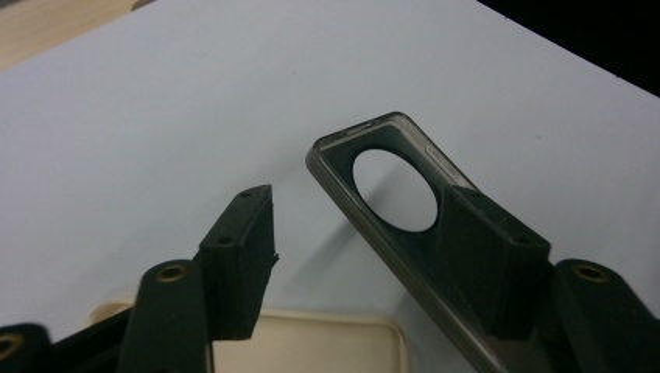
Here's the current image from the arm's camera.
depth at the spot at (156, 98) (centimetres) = 25.9
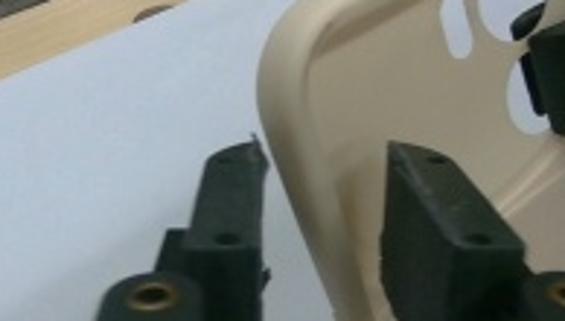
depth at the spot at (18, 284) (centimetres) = 28.0
